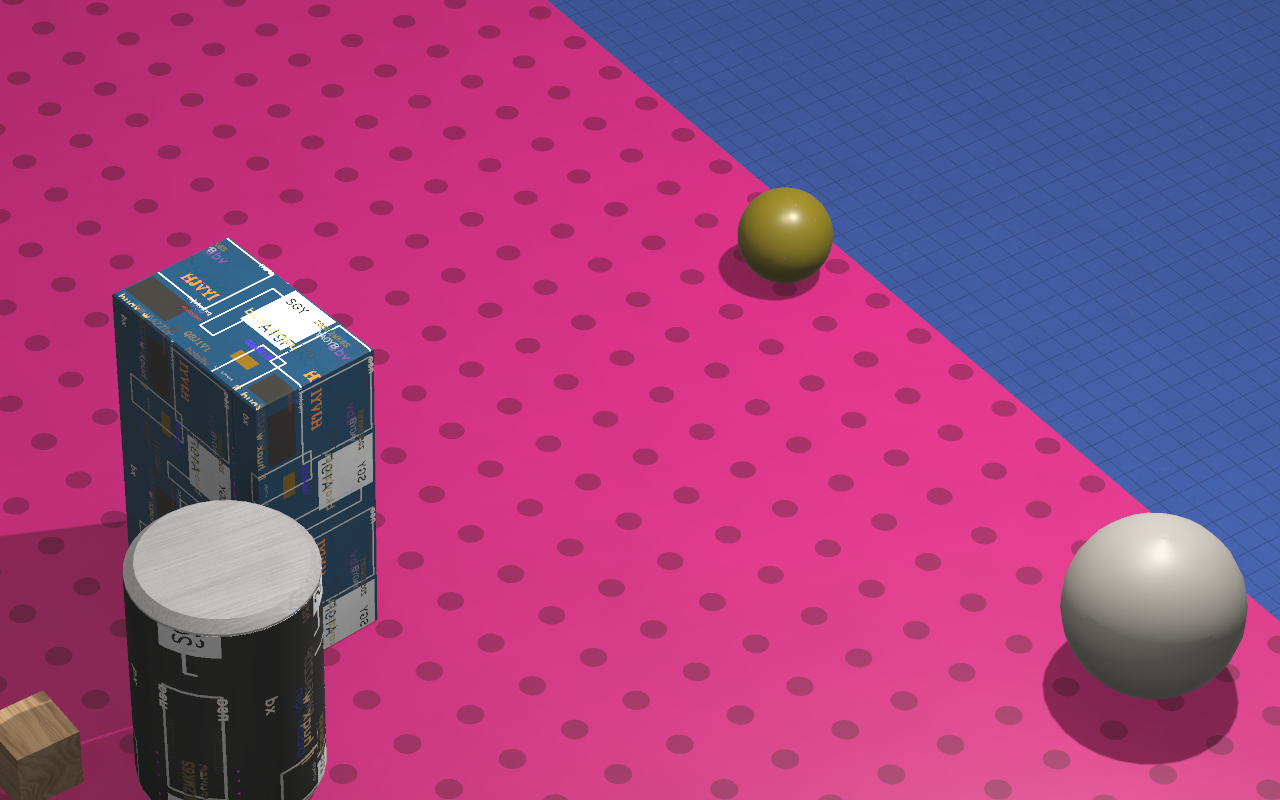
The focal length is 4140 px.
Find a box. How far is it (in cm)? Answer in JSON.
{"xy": [251, 412], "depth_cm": 156.1}
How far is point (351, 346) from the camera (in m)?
1.588
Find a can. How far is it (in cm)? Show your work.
Pixel: (226, 654)
Edges: (128, 653), (323, 648)
Size in the image = √((323 − 128)² + (653 − 648)²) = 195 px
True size ≈ 7.3 cm
Distance from the camera = focal length × true size ÷ size in the image = 4140 × 7.3 ÷ 195 = 155.0 cm
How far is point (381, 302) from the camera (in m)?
1.837
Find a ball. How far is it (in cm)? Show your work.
Pixel: (1154, 606)
Edges: (1088, 540), (1219, 672)
Size in the image = √((1219 − 1088)² + (672 − 540)²) = 186 px
True size ≈ 7.3 cm
Distance from the camera = focal length × true size ÷ size in the image = 4140 × 7.3 ÷ 186 = 162.5 cm
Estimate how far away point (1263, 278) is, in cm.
287.4
